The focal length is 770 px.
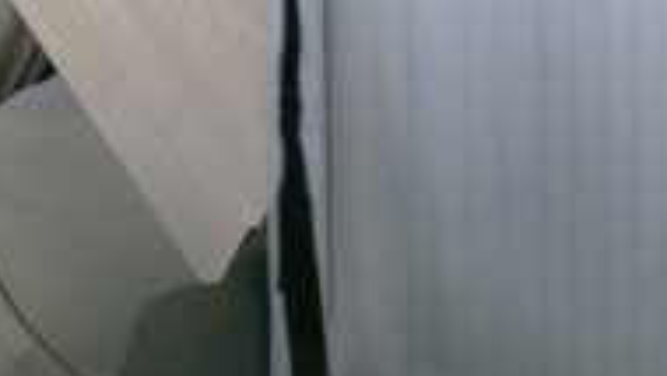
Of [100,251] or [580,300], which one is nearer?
[580,300]

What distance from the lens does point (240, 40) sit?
30.6 cm

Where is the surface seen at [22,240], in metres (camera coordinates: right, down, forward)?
(-0.161, 0.027, 0.434)

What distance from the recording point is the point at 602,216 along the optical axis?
0.201 ft

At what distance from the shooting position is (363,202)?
66 millimetres

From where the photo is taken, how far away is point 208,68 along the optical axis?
31.0cm

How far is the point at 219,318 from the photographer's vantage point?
3.06 inches

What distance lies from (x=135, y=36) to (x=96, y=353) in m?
0.189

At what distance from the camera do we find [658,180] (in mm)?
60

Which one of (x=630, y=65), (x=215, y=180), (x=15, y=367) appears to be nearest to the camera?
(x=630, y=65)

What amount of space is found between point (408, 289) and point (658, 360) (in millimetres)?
22

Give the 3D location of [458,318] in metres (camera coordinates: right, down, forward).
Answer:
(0.011, 0.011, 0.065)

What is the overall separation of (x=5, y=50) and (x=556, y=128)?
0.498m

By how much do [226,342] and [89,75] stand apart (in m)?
0.270

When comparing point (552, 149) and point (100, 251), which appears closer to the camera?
point (552, 149)

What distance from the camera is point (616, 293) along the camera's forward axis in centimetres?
6.2

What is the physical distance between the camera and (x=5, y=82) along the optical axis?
1.667 feet

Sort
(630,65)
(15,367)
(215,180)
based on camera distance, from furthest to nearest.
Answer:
(15,367) → (215,180) → (630,65)

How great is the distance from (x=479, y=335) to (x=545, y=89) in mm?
22

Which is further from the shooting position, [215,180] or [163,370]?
[215,180]

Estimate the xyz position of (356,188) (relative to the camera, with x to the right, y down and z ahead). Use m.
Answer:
(0.002, 0.000, 0.066)

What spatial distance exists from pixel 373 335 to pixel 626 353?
2.2 centimetres

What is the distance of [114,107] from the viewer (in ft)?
1.056
